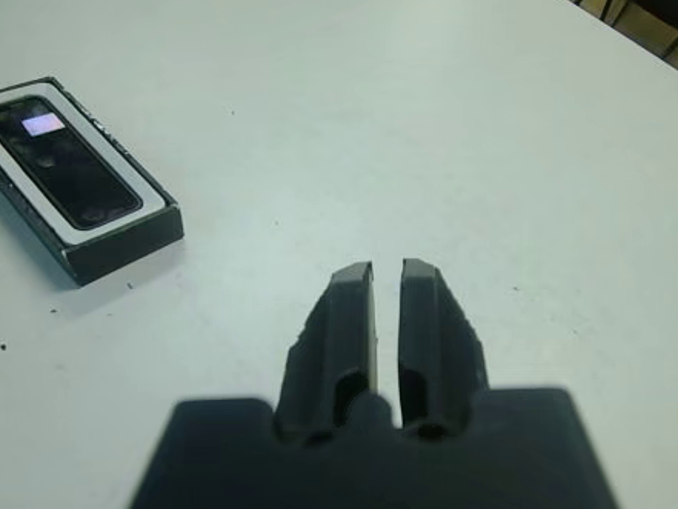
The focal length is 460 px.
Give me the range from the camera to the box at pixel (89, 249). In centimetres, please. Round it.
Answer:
18
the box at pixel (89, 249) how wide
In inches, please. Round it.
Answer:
2
